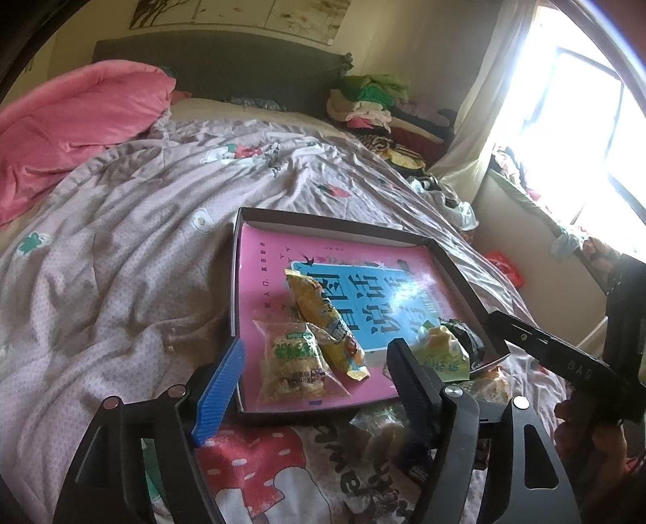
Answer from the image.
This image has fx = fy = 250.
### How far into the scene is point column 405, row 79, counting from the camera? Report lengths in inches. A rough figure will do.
60

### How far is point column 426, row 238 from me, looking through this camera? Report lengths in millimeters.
374

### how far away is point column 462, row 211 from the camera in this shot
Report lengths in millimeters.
1239

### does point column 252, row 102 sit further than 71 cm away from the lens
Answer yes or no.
yes

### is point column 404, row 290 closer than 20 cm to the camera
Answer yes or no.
no

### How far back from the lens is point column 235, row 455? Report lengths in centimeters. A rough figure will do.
11

